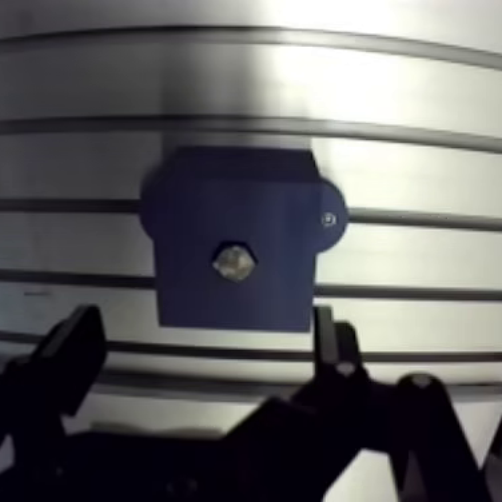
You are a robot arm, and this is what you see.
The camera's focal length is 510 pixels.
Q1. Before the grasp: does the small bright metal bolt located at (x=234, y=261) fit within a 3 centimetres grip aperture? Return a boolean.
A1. true

